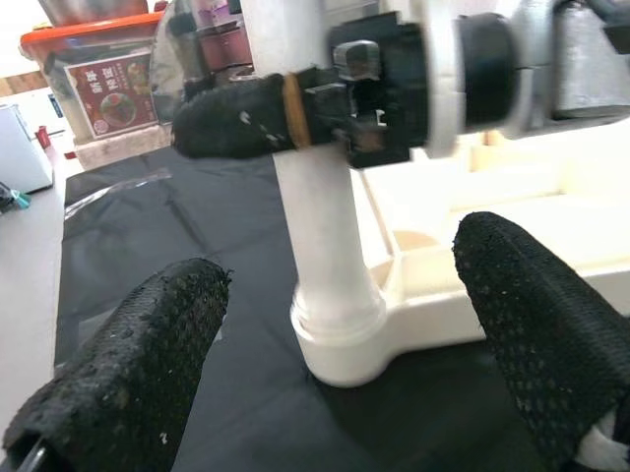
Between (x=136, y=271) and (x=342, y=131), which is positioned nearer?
(x=342, y=131)

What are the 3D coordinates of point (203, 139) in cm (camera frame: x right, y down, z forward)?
(-5.0, -4.0, 17.1)

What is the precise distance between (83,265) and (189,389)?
415 millimetres

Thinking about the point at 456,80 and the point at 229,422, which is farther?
the point at 229,422

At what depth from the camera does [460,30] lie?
143 millimetres

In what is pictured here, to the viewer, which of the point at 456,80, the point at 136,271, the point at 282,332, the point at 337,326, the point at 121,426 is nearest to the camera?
the point at 121,426

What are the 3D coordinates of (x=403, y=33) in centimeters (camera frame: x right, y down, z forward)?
(3.0, -7.2, 14.6)

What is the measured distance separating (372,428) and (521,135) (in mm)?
161

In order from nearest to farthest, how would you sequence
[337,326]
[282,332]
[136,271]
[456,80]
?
[456,80] → [337,326] → [282,332] → [136,271]

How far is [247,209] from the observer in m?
0.476

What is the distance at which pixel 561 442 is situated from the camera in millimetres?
64

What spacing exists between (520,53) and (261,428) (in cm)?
21.5

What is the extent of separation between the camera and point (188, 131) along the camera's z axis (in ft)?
0.565

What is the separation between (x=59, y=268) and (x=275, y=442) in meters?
0.342

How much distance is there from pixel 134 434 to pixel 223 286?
0.141 feet

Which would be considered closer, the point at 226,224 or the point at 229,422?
the point at 229,422

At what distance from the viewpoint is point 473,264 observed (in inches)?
3.63

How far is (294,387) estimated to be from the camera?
0.245 meters

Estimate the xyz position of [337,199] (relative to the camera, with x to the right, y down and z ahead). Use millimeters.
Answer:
(8, -17, 195)

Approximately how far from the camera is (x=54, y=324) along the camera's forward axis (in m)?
0.343

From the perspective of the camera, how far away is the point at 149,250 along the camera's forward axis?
1.410ft

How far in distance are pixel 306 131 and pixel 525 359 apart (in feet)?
0.383

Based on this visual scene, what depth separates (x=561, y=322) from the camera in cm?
6.4
